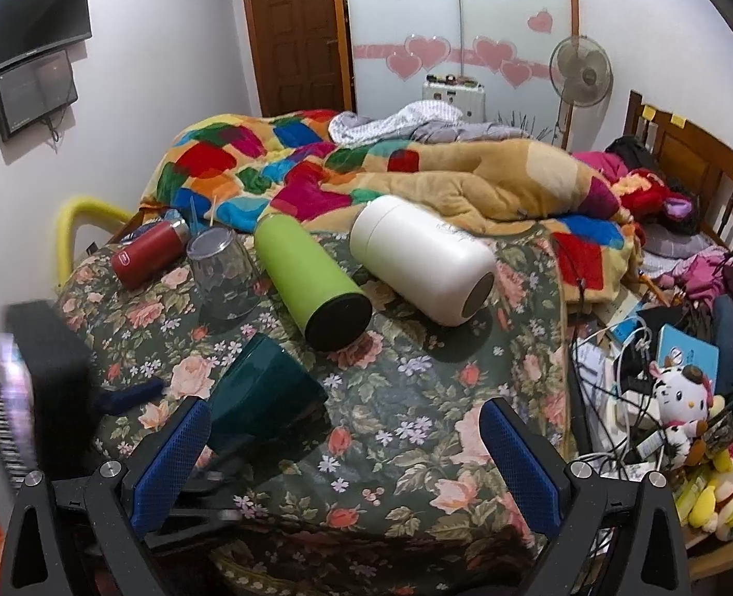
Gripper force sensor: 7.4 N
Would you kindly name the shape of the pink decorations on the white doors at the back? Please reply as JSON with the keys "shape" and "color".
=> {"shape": "heart", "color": "pink"}
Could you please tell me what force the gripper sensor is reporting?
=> The gripper force sensor is reporting 7.4 N.
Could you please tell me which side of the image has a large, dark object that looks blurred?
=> The left side
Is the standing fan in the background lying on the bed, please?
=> No, the fan is upright behind the bed.
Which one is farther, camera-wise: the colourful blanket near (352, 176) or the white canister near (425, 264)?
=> The colourful blanket
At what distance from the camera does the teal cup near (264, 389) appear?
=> Roughly 0.192 m
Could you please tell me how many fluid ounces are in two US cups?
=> There are 16 US fluid ounces in two US cups.
